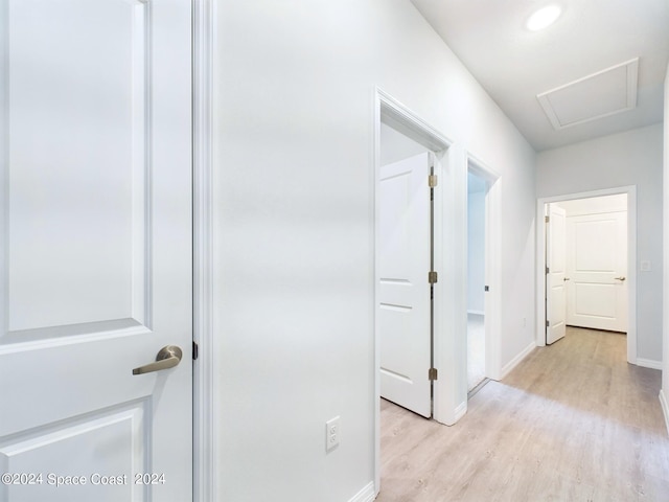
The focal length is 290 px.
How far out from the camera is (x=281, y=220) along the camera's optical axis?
42.8 inches

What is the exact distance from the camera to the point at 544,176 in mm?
4141

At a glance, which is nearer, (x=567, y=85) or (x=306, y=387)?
(x=306, y=387)

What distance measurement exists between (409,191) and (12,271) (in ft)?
7.16

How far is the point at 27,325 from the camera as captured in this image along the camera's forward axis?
65 centimetres

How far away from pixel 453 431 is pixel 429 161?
194cm

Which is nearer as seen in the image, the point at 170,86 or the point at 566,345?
the point at 170,86

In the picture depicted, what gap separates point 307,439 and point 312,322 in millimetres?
465

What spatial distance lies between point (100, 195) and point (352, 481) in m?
1.53

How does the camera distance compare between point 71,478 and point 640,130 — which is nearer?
point 71,478

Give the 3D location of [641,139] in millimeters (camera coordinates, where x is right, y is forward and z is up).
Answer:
(3608, 3438, 1309)

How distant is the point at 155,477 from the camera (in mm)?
801

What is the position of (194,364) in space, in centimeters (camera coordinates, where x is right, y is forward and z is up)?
(-42, 88, -34)

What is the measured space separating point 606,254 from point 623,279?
0.47 metres

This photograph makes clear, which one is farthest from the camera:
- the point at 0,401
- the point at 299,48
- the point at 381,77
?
the point at 381,77

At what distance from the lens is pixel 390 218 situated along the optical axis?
2469 mm

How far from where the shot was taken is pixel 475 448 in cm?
187

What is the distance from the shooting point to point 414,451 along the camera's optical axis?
1.83 meters

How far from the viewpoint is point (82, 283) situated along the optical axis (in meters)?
0.71

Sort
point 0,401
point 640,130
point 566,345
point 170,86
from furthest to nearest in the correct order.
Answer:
1. point 566,345
2. point 640,130
3. point 170,86
4. point 0,401

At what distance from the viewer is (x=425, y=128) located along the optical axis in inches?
73.9

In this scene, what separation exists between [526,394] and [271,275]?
2.78 meters

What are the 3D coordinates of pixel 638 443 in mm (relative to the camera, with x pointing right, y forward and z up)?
(1978, 1904, -1256)
